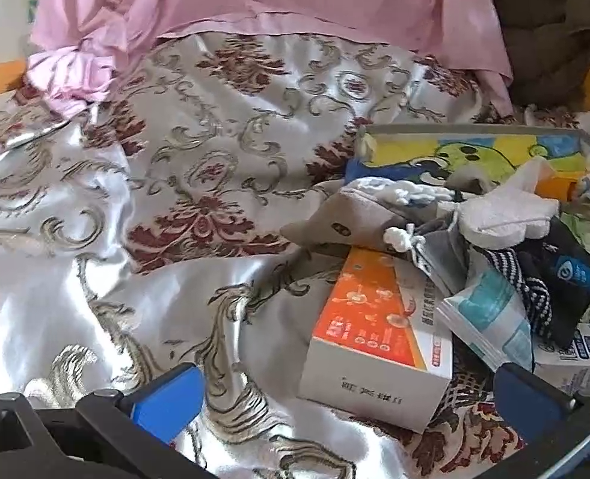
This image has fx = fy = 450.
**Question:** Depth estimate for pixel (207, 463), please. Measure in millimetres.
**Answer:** roughly 181 mm

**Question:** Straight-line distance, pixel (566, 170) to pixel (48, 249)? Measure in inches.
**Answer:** roughly 24.1 in

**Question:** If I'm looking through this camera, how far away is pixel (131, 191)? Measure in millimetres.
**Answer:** roughly 513 mm

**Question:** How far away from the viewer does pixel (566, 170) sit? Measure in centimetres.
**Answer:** roughly 53.3 cm

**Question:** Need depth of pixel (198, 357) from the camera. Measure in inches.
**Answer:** roughly 9.8 in

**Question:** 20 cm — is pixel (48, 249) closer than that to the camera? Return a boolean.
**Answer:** false

